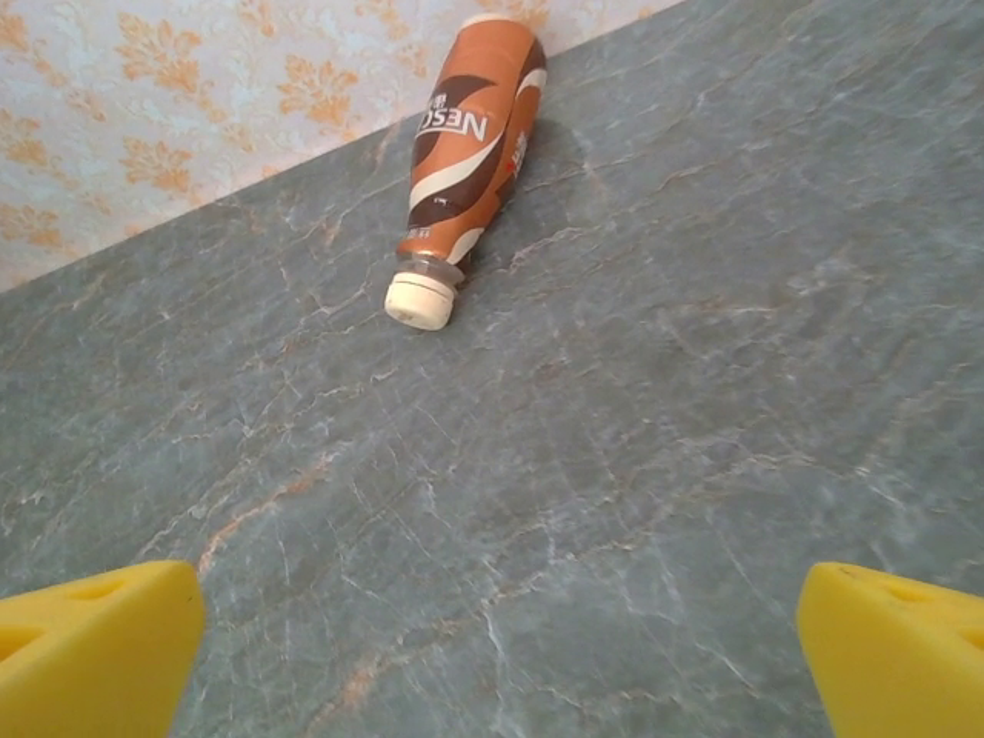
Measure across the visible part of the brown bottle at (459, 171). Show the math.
True size ≈ 5.3 cm
Opposite edges: (413, 154), (511, 191)
Size in the image = √((511 − 413)² + (191 − 154)²) = 105 px
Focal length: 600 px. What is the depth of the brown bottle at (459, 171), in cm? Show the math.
Depth = focal length × true size / size in the image = 600 × 5.3 / 105 = 30.3 cm
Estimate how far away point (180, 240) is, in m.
0.452
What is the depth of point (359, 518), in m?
0.275
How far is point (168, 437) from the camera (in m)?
0.353
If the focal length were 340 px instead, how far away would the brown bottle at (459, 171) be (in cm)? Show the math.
Depth = focal length × true size / size in the image = 340 × 5.3 / 105 = 17.2 cm
